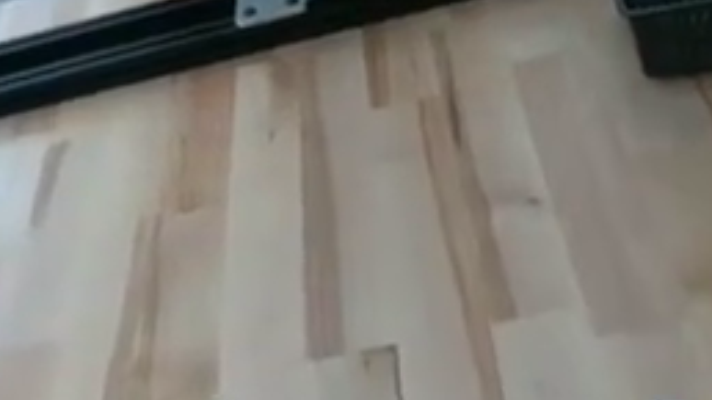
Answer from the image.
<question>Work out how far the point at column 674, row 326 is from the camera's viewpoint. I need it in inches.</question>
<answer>14.9 inches.</answer>
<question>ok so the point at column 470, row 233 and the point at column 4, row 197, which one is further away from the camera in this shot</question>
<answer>The point at column 4, row 197.</answer>
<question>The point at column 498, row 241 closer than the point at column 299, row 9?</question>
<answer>Yep.</answer>
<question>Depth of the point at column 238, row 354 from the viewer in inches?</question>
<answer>16.9 inches.</answer>
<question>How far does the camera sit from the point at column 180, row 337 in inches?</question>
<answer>17.6 inches.</answer>
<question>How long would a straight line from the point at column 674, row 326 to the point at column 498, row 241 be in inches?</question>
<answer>3.9 inches.</answer>
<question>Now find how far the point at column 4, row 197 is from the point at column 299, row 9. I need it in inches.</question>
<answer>8.9 inches.</answer>
